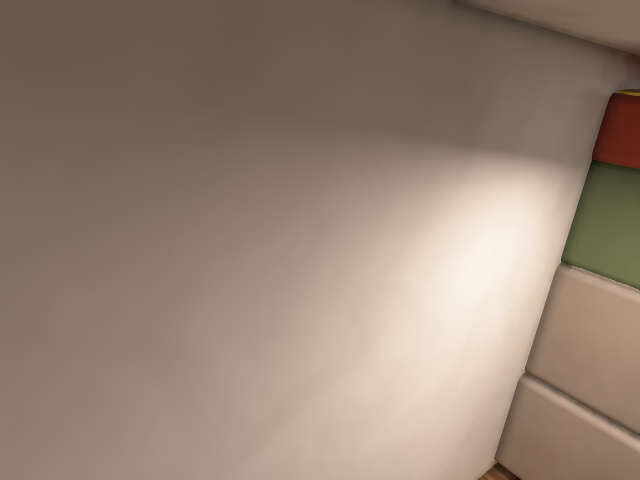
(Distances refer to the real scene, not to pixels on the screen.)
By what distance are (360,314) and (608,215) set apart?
1048 mm

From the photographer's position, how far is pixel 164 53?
1.809ft

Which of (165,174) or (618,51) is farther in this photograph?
(618,51)

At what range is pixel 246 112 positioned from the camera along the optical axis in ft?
2.128

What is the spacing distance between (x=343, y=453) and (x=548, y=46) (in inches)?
44.17

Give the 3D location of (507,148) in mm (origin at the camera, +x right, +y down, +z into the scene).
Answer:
(473, -231, 1149)

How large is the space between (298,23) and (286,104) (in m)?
0.113

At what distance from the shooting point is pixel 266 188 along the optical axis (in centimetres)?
71.5

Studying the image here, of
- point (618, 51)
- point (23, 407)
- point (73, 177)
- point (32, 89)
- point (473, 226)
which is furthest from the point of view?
point (618, 51)

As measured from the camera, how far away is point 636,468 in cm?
152.8

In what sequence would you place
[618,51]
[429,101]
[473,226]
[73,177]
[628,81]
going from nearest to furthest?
1. [73,177]
2. [429,101]
3. [473,226]
4. [618,51]
5. [628,81]

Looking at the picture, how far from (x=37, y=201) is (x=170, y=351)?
0.299 m

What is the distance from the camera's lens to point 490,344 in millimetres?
1508

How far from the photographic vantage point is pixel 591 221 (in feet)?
5.113

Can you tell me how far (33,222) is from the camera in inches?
20.57

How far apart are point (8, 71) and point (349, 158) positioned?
506mm

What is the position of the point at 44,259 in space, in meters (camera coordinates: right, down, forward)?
(-0.329, 0.023, 0.543)

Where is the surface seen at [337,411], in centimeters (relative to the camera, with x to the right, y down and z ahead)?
(4.1, 39.8, 105.8)

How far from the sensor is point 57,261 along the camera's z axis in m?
0.554

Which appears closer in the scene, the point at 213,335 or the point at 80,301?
the point at 80,301

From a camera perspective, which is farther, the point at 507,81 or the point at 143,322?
the point at 507,81

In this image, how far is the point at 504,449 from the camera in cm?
191.1

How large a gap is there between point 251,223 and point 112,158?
0.231 m
